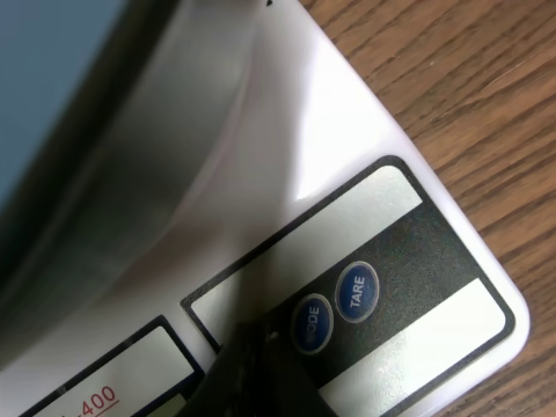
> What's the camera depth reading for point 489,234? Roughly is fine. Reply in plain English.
That's 4 inches.
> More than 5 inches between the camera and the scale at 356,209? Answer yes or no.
No
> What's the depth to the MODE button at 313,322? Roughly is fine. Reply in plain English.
4 inches.
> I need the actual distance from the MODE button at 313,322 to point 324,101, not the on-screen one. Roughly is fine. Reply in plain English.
Just about 2 inches.
